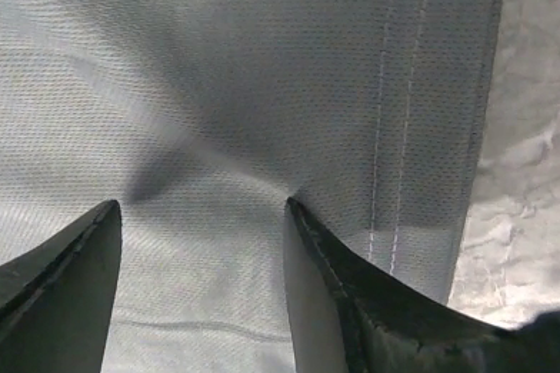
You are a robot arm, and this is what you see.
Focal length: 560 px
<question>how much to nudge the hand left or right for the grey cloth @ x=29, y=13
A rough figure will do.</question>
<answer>Left by 4 cm.</answer>
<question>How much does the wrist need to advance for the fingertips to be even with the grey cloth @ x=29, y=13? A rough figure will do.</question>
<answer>2 cm.</answer>
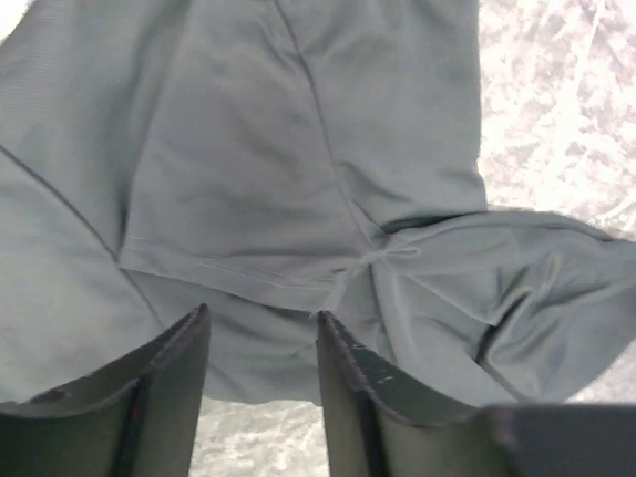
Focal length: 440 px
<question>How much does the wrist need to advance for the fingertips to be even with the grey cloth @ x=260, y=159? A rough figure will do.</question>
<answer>12 cm.</answer>
